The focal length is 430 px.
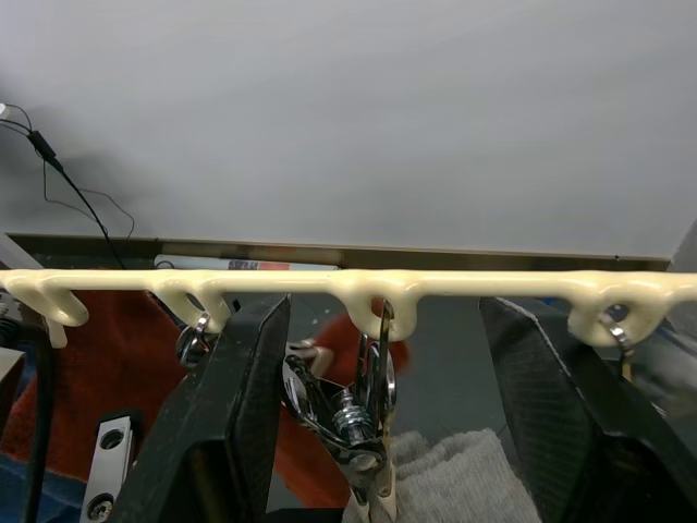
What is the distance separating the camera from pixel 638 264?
87.5cm

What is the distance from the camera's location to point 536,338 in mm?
76

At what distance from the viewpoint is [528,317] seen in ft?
0.262

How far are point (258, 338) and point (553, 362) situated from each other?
0.051 m

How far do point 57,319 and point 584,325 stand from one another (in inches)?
4.20

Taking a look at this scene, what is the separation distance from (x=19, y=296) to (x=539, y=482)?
108 mm

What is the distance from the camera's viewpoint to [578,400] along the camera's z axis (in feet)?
0.207

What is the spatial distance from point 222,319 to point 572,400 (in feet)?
0.211

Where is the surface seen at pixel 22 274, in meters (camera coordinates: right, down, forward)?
(-0.067, 0.002, 0.087)

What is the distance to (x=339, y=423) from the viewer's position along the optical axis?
98 millimetres

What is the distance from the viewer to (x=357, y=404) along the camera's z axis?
0.101m

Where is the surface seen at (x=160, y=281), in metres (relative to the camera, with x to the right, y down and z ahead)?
(-0.037, 0.004, 0.085)

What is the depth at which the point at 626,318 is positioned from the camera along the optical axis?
2.74 inches

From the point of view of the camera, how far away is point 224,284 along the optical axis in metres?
0.083

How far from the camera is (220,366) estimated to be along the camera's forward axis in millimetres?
70

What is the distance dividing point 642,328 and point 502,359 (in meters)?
0.030

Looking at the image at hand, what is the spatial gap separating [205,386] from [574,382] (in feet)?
0.187

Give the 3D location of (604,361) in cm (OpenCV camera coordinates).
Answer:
(4.3, 1.7, 7.1)
